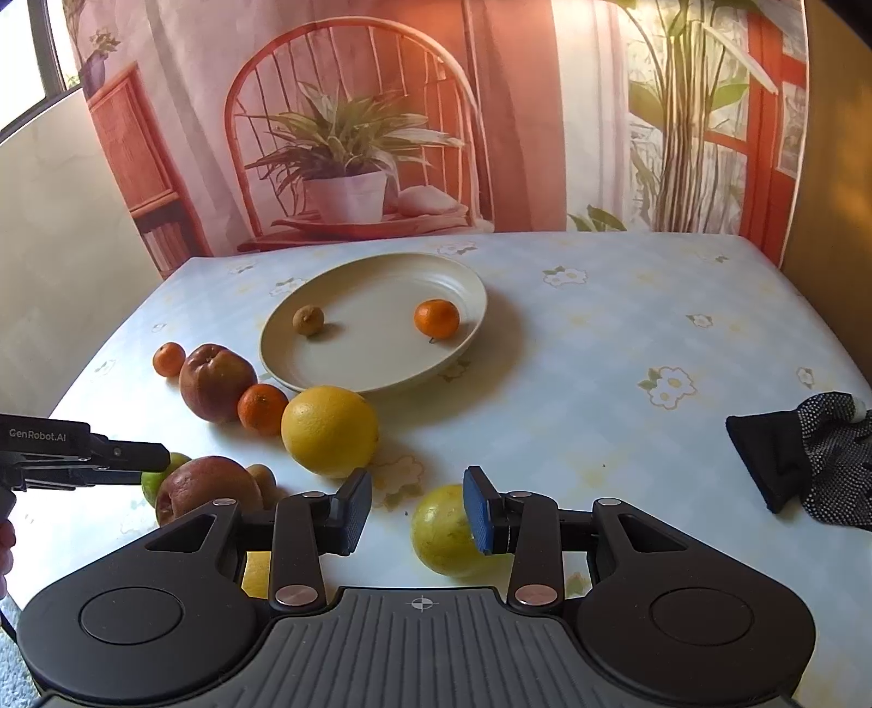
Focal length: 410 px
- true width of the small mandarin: 3.6 cm
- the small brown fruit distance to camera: 34.8 cm
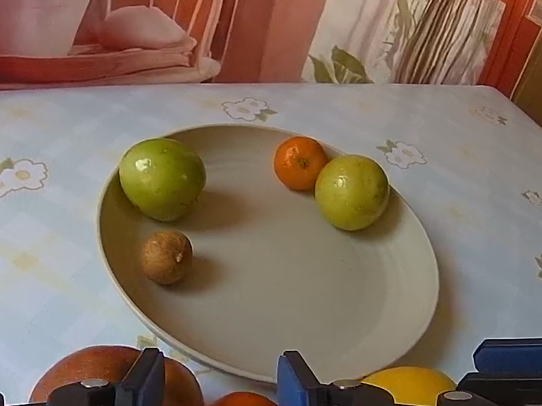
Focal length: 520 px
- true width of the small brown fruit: 2.6 cm
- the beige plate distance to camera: 26.7 cm
